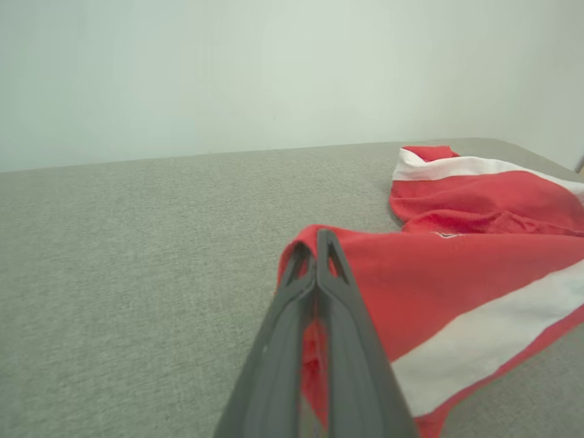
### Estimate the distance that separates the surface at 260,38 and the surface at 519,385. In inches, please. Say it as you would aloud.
twenty-two inches

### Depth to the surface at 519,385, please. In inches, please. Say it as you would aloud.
six inches

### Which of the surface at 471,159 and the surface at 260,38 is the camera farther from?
the surface at 260,38

